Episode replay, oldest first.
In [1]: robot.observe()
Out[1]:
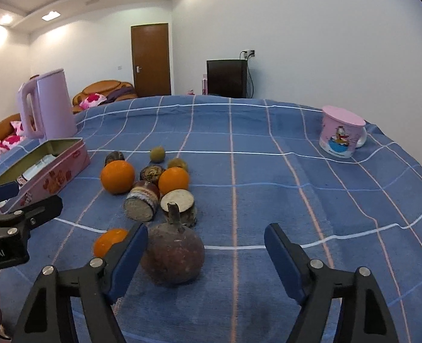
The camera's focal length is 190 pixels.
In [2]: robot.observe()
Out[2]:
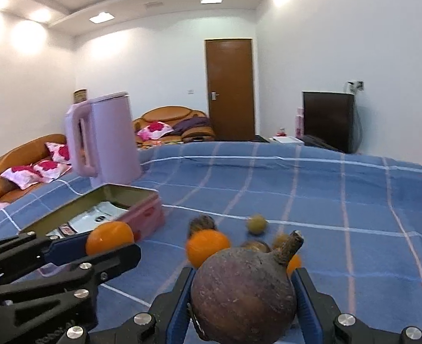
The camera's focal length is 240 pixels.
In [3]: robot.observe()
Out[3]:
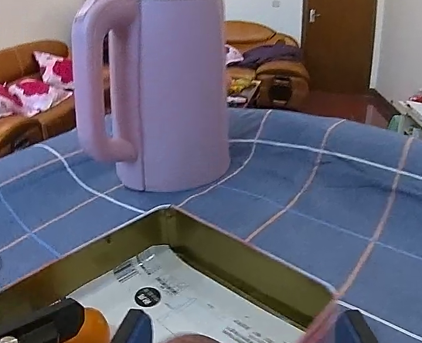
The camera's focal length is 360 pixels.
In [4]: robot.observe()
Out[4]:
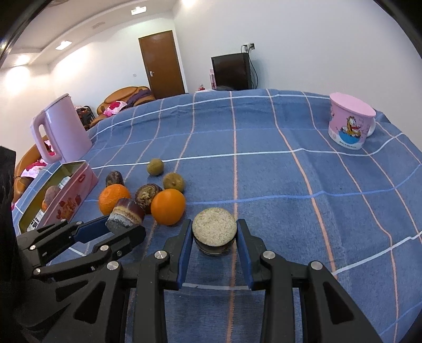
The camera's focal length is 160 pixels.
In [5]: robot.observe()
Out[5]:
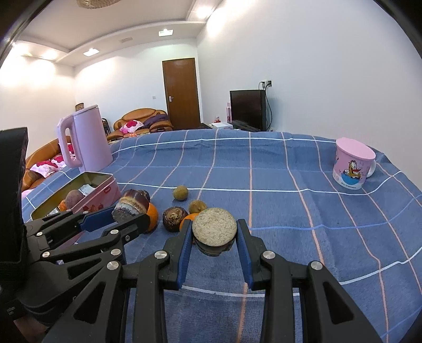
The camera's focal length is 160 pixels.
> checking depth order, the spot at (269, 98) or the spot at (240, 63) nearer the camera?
I'd say the spot at (269, 98).
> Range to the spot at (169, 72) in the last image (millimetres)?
The camera is 3447 millimeters from the spot at (169, 72) in the last image.
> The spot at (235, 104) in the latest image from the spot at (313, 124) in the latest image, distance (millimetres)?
Around 1152 millimeters, point to point.
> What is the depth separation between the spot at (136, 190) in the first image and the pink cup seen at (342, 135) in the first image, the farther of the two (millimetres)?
by 111 millimeters
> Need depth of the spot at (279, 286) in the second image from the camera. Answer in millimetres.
82 millimeters from the camera.
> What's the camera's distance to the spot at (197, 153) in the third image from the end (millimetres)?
The camera is 384 millimeters from the spot at (197, 153) in the third image from the end.
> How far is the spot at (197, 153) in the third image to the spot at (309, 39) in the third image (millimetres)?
Around 4020 millimeters.
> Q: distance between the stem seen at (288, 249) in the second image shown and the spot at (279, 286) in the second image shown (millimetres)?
About 17 millimeters apart.
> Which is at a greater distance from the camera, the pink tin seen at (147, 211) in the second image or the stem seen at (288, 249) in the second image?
I'd go with the pink tin.
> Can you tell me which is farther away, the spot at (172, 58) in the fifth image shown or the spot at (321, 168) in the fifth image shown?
The spot at (172, 58) in the fifth image shown lies farther out.
